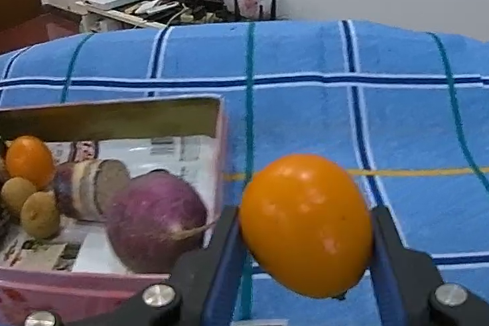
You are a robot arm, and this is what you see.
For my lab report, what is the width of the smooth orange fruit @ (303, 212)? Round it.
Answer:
Maybe 3 centimeters.
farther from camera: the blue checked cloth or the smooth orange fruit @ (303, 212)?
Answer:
Probably the blue checked cloth.
